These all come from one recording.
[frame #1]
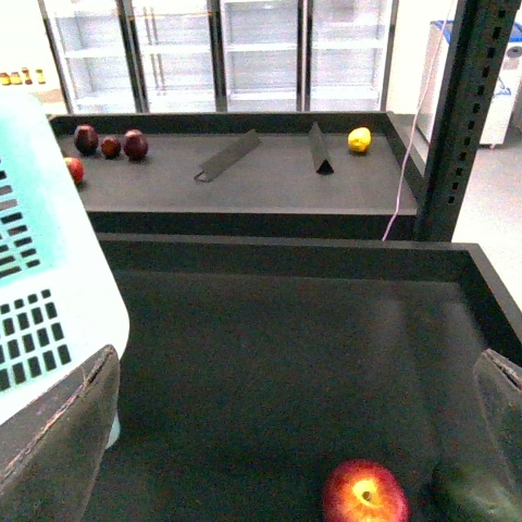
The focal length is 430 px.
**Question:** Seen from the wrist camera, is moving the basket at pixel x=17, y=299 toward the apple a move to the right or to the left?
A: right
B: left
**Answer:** A: right

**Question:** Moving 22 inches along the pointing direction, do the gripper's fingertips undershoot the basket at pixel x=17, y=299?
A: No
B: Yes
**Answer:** A: No

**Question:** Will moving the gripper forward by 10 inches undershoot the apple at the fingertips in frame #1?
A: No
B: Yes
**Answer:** A: No

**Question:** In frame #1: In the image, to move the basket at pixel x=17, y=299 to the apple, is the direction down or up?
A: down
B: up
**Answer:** A: down

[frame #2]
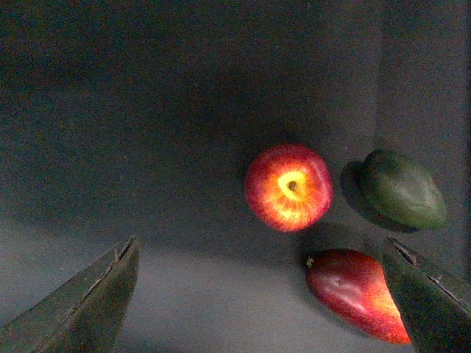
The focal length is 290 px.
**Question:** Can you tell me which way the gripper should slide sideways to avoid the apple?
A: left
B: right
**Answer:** A: left

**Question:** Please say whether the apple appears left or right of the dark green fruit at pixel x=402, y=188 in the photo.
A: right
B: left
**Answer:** B: left

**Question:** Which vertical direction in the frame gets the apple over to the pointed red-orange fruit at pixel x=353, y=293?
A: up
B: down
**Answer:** B: down

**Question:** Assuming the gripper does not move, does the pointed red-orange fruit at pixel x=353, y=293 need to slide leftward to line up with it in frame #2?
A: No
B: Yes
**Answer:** B: Yes

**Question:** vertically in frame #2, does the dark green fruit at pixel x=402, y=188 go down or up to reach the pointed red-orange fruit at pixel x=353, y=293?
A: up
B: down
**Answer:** B: down

